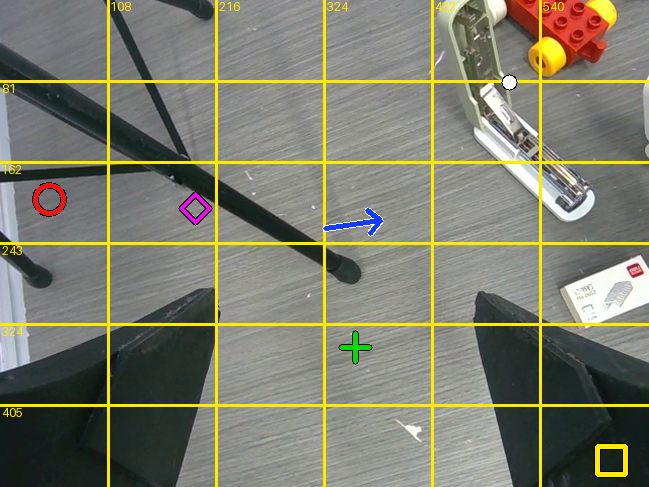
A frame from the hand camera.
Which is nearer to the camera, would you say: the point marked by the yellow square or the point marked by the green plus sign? the point marked by the yellow square
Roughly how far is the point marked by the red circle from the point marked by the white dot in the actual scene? 43.6 cm
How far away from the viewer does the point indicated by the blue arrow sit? 34.8 cm
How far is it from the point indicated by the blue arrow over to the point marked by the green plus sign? 10.1 cm
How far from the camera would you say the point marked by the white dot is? 34.1 cm
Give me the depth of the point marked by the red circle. 44.1 cm
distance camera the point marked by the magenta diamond 39.6 cm
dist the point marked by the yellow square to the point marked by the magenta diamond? 37.1 cm
